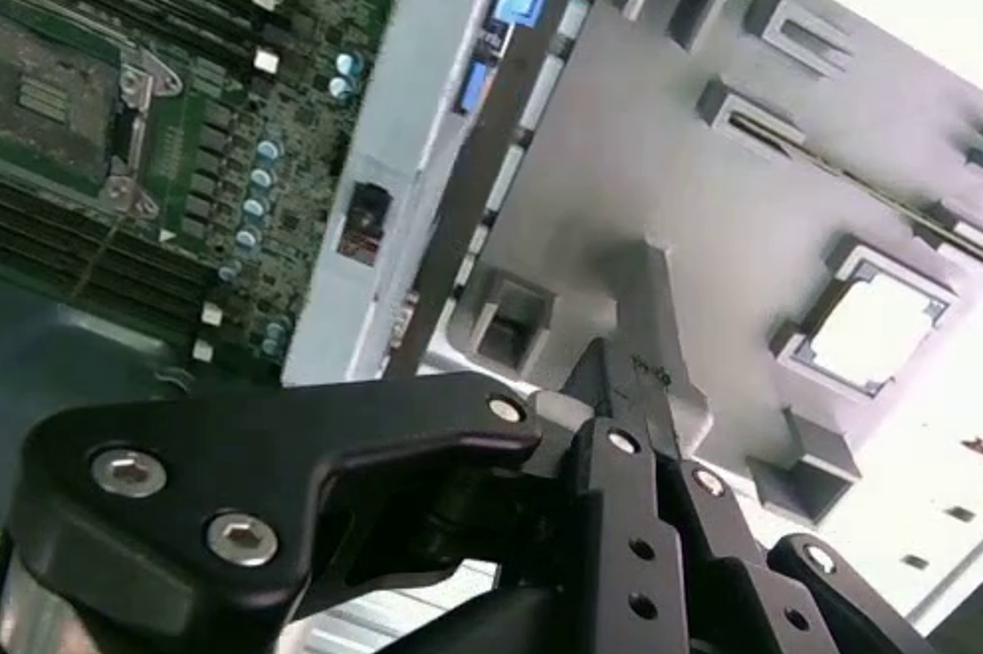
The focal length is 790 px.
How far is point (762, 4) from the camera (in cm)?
29.6
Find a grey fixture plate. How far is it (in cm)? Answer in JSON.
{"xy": [625, 163], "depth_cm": 33.6}
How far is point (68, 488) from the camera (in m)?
0.068
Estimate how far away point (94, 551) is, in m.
0.067
